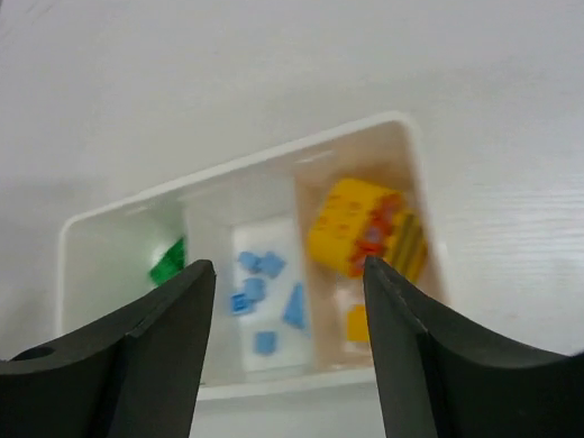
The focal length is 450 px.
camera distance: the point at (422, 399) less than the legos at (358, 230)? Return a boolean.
True
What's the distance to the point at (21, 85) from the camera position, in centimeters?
58.9 centimeters.
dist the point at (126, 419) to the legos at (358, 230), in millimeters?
202 millimeters.
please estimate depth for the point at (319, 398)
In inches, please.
12.7 inches.
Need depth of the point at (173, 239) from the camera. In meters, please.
0.399 meters.
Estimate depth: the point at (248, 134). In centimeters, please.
40.7 centimeters.
